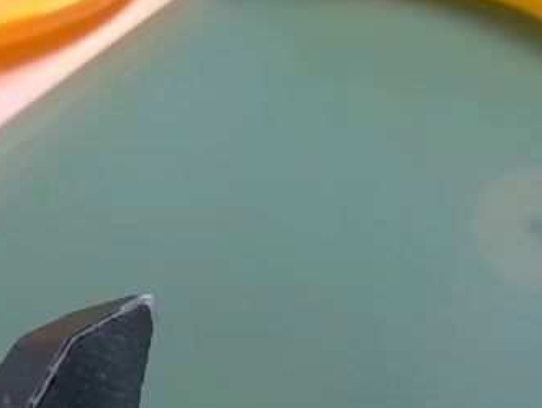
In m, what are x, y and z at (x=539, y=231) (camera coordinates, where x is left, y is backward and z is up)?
(-0.074, -0.174, -0.008)

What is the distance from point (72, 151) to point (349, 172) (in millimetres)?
84

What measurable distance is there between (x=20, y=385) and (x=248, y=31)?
0.19 meters

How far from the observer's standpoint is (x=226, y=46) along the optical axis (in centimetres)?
23.7

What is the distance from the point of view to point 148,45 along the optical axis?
0.24m

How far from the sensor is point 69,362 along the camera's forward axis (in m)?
0.07

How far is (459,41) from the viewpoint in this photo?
0.772 ft

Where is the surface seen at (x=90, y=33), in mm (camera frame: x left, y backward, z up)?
(65, -247, 62)

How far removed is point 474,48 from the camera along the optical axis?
232 millimetres

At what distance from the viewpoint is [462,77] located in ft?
0.73

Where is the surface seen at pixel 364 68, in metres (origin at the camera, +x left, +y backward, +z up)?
(-0.032, -0.226, 0.047)

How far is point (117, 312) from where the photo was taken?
9.0cm

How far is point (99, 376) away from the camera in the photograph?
0.08 m

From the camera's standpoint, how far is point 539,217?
17.8cm
